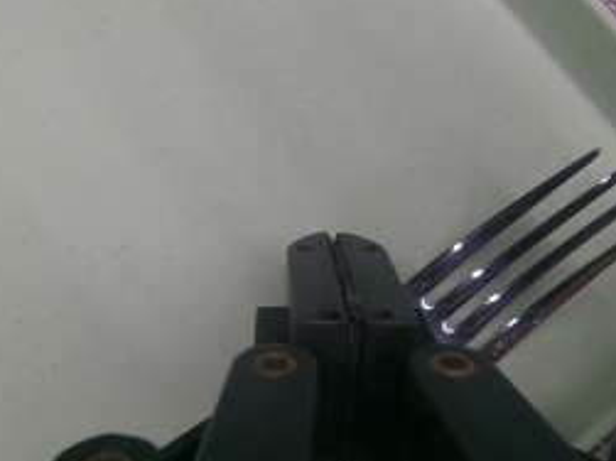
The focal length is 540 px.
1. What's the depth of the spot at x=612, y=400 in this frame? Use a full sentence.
The range from the camera to the spot at x=612, y=400 is 4.2 inches.
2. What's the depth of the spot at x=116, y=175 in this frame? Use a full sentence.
The range from the camera to the spot at x=116, y=175 is 4.6 inches.
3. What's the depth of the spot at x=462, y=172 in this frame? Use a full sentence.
The range from the camera to the spot at x=462, y=172 is 4.8 inches.
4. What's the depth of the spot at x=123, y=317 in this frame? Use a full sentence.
The range from the camera to the spot at x=123, y=317 is 4.4 inches.
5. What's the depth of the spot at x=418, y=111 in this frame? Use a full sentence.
The range from the camera to the spot at x=418, y=111 is 4.9 inches.
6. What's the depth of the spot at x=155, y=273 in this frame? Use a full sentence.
The range from the camera to the spot at x=155, y=273 is 4.5 inches.
